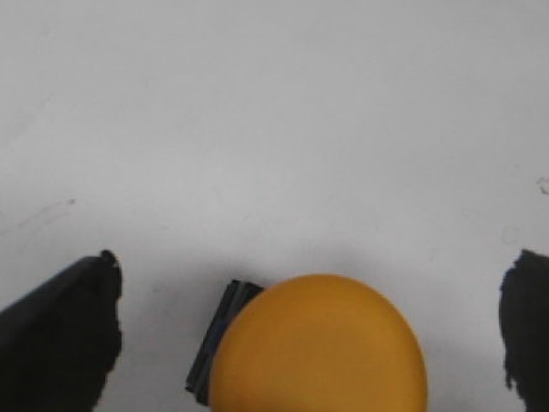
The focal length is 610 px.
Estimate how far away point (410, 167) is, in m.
0.202
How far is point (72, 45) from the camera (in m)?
0.188
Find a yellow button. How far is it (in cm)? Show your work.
Pixel: (320, 378)
Edge pixels: (211, 380), (425, 380)
Size in pixels = 425 - 211 = 214 px
Real size ~ 3.9 cm
Depth = focal length * real size / size in pixels = 610 * 3.9 / 214 = 11.1 cm
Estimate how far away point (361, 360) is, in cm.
11.0
